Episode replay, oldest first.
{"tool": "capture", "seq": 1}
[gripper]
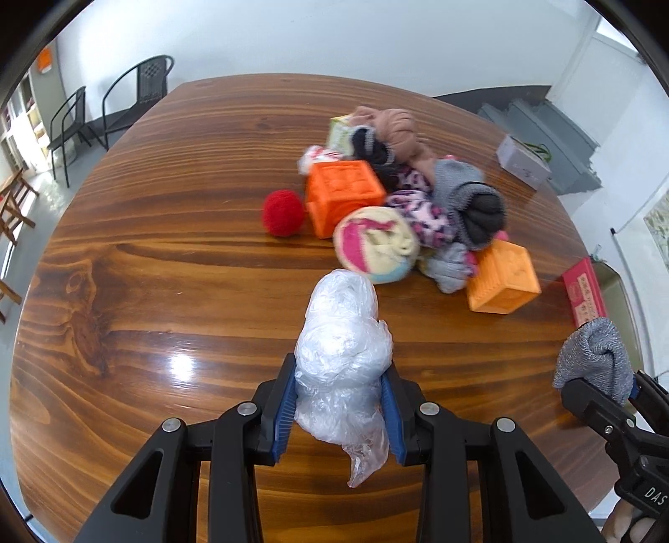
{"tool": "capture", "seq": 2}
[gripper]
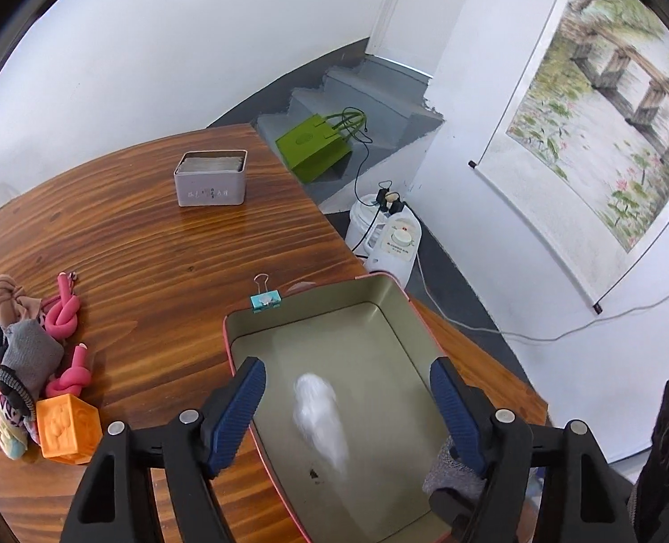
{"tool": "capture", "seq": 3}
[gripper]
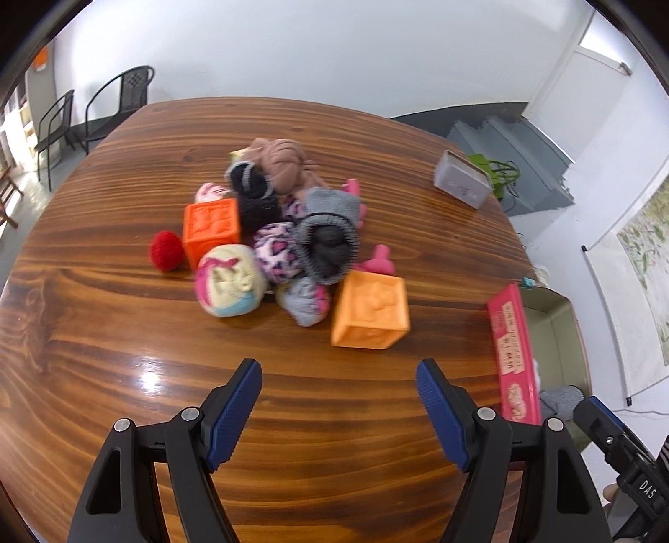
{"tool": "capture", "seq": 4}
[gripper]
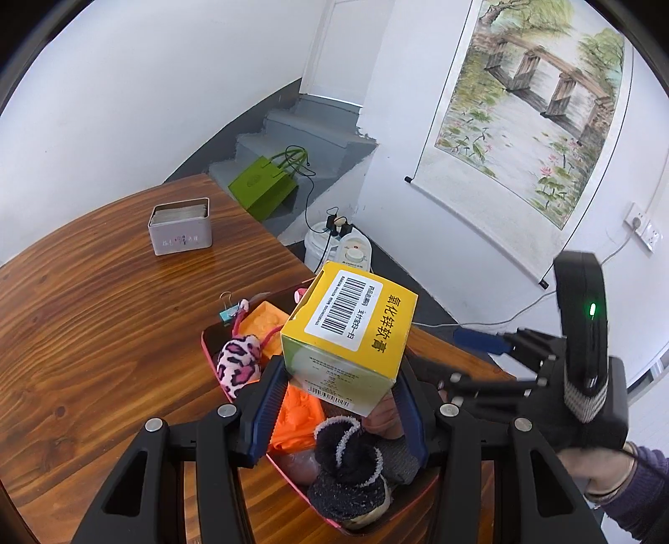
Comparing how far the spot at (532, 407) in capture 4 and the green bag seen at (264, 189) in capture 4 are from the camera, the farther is the green bag seen at (264, 189) in capture 4.
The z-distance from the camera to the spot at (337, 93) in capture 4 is 130 centimetres.
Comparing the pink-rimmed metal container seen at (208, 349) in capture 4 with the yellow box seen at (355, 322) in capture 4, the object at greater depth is the pink-rimmed metal container.
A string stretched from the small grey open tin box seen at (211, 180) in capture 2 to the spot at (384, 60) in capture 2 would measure 166 centimetres.
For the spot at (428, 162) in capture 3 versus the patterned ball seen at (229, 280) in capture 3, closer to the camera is the patterned ball seen at (229, 280) in capture 3.
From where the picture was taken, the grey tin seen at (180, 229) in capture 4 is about 35 centimetres away.
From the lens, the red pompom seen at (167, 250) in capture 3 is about 22 centimetres away.
